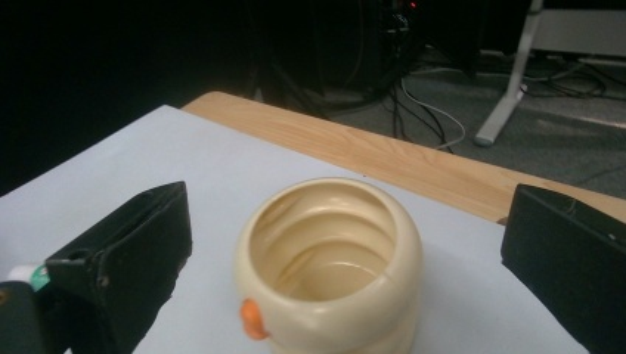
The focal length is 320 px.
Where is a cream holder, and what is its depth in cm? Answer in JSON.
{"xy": [329, 252], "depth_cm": 23.1}
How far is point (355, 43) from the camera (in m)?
1.368
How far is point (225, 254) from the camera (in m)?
0.293
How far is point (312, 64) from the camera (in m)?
1.451
